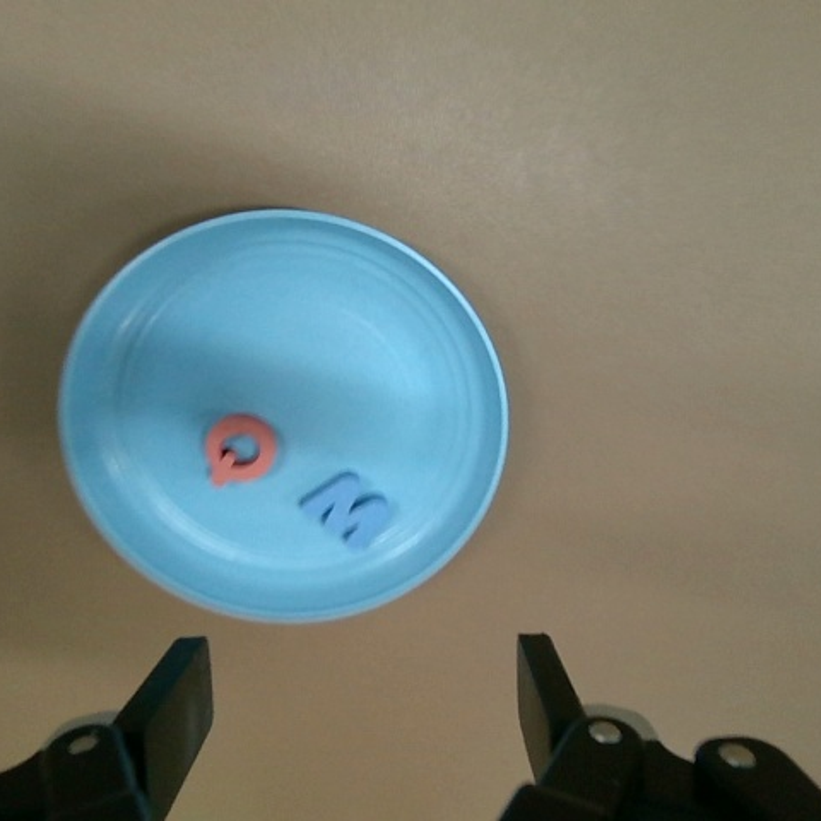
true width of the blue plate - 0.196 metres
